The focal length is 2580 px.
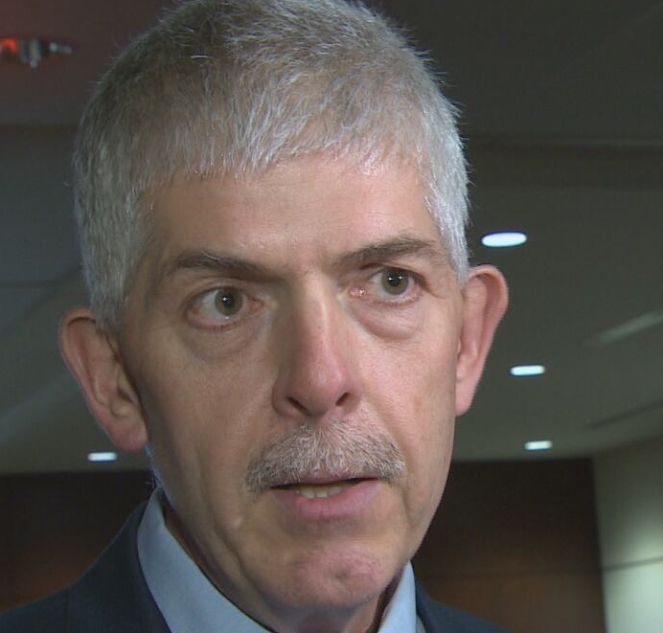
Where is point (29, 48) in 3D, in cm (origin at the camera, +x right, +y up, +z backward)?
(-61, 54, -519)

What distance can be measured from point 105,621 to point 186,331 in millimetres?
252

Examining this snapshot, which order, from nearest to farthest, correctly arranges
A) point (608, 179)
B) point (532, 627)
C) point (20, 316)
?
point (608, 179) → point (20, 316) → point (532, 627)

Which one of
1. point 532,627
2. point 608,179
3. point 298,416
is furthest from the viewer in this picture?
point 532,627

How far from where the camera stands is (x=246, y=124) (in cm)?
163

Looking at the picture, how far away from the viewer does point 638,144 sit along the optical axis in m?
6.76

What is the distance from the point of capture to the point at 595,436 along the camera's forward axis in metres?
15.8

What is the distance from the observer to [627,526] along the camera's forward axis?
1729 cm

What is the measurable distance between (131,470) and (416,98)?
49.8 ft

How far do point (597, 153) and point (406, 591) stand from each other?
16.8 ft

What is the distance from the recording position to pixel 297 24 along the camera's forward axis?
1719mm

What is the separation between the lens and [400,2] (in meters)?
5.01

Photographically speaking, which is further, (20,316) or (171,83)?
(20,316)

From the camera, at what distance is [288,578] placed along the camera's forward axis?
1592 mm

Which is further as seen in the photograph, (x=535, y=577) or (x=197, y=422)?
(x=535, y=577)

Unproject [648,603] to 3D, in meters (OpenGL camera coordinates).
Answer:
(2.05, -1.87, -16.72)

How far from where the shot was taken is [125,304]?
173 centimetres

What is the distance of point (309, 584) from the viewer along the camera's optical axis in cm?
159

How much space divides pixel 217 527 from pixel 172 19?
1.21 feet

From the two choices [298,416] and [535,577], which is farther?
[535,577]

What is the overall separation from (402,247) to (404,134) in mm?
83

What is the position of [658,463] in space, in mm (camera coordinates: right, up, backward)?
(2075, -936, -16349)

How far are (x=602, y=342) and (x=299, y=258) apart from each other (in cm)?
914
